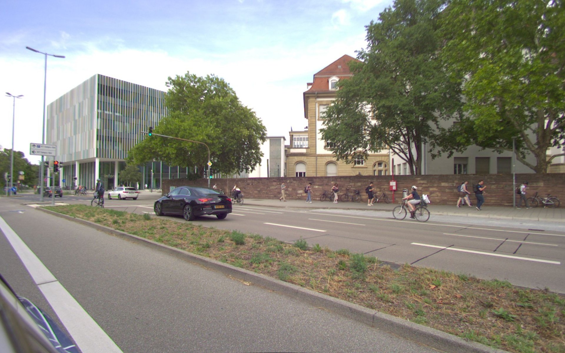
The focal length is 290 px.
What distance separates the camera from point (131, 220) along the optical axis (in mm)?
10757

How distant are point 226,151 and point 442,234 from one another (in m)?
34.8

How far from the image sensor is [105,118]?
72.6 metres

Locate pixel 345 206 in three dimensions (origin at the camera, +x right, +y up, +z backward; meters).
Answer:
(5.05, -2.27, -22.01)

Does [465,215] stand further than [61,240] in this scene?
Yes

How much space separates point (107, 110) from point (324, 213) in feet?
241

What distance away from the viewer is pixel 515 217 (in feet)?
48.8

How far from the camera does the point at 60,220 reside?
12.0 meters

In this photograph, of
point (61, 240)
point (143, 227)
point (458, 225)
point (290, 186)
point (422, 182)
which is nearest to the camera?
point (61, 240)

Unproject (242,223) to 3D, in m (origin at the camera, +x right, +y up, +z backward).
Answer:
(-1.42, -1.87, -11.71)

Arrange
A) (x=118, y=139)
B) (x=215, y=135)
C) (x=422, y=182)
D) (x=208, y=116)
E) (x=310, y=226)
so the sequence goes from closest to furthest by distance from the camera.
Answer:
(x=310, y=226) < (x=422, y=182) < (x=215, y=135) < (x=208, y=116) < (x=118, y=139)

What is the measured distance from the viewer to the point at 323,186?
27113 millimetres

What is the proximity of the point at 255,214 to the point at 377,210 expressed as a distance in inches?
335

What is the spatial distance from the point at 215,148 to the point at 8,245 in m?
26.1

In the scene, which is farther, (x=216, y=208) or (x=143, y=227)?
(x=216, y=208)

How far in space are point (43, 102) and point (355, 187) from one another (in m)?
26.9

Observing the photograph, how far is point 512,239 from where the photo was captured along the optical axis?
9.10m

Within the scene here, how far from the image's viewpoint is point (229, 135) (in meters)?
37.7

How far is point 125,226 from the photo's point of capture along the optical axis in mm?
9690

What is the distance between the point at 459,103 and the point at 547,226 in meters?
8.85

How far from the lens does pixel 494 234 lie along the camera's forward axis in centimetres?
1012

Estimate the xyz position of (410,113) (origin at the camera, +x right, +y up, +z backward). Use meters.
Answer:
(8.67, 3.97, -19.24)

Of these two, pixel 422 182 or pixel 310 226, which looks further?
pixel 422 182
